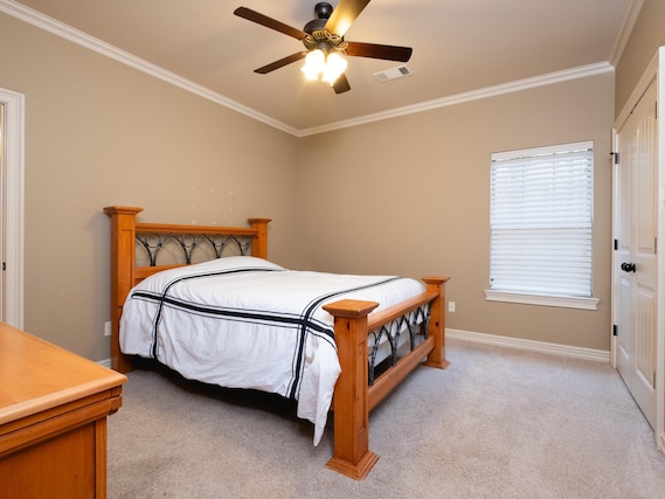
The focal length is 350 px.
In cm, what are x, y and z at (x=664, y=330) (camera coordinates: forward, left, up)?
(174, -168, -41)

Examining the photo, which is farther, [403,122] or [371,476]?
[403,122]

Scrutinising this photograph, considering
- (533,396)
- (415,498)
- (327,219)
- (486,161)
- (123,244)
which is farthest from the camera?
(327,219)

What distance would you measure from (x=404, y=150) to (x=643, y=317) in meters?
2.76

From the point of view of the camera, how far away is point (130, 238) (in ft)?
9.52

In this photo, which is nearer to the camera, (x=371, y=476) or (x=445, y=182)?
(x=371, y=476)

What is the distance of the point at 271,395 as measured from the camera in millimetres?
2435

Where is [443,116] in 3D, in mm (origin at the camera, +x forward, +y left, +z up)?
(3889, -1238, 1481)

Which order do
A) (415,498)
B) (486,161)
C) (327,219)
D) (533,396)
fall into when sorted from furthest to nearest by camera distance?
(327,219) > (486,161) > (533,396) > (415,498)

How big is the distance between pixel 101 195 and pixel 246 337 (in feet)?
6.25

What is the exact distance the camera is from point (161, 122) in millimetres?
3370

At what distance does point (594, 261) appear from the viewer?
3.15 meters

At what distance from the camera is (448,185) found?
3.87 m

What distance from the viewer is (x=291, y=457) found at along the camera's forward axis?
176 centimetres

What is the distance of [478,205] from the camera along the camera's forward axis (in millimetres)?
3702

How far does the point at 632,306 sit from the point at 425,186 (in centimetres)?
221

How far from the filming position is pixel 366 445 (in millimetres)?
1740

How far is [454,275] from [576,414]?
1846 mm

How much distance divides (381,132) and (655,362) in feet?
11.0

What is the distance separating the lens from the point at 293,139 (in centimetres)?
495

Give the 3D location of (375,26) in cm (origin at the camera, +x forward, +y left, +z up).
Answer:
(259, -32, 164)

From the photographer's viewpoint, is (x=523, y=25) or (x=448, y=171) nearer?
(x=523, y=25)

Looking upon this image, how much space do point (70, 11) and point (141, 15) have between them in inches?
18.5
